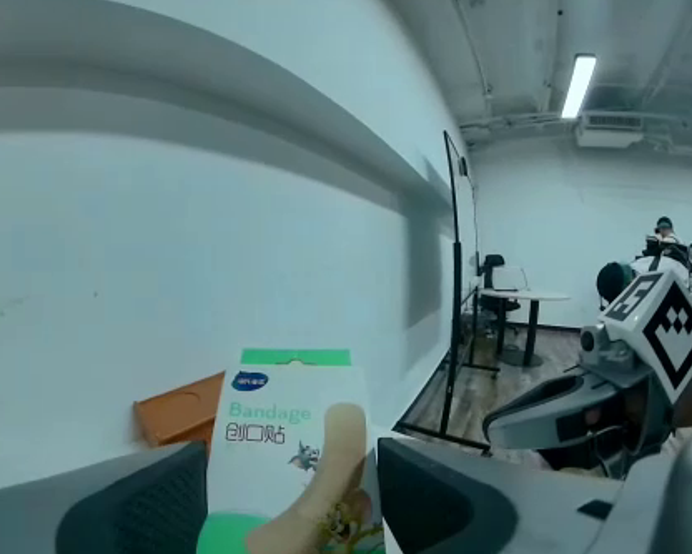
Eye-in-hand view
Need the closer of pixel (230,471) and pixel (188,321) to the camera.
pixel (230,471)
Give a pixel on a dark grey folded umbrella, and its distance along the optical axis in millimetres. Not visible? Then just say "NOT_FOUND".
NOT_FOUND
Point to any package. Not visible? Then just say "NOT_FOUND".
(291,473)
